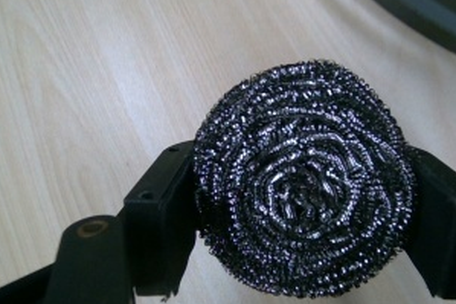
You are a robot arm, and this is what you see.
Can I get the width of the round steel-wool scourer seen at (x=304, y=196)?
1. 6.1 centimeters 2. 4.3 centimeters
2

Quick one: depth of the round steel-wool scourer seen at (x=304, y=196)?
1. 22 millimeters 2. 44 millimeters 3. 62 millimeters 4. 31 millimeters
3

